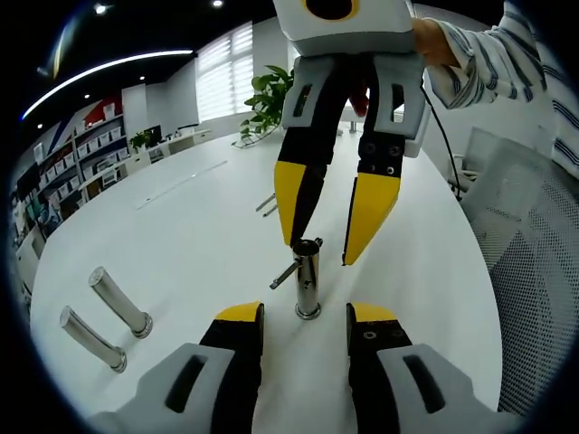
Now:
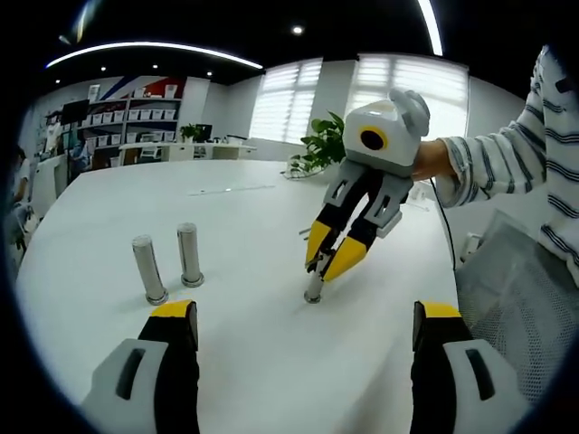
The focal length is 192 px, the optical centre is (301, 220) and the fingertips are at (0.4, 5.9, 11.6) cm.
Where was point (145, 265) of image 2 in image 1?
[81, 336]
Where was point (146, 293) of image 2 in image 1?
[105, 362]
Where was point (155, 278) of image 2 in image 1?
[100, 346]
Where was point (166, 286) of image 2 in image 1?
[121, 344]
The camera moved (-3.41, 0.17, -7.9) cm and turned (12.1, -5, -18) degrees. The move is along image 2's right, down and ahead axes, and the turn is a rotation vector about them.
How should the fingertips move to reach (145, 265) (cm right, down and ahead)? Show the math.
Match in image 1: (81, 336)
Lens distortion: too large to triangulate
Depth ≈ 11.7 cm
Right of the camera ≈ -13.0 cm
Down from the camera ≈ 3.7 cm
Offset = (right, down, depth) - fingertips = (-13.0, 3.7, 11.7) - (0.4, 5.9, 11.6) = (-13.4, -2.2, 0.1) cm
Would the fingertips close on that exact spot? no
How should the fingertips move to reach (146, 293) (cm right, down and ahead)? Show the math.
Match in image 1: (105, 362)
Lens distortion: too large to triangulate
Depth ≈ 13.4 cm
Right of the camera ≈ -15.6 cm
Down from the camera ≈ 7.2 cm
Offset = (right, down, depth) - fingertips = (-15.6, 7.2, 13.4) - (0.4, 5.9, 11.6) = (-16.0, 1.3, 1.8) cm
Would the fingertips close on that exact spot? no
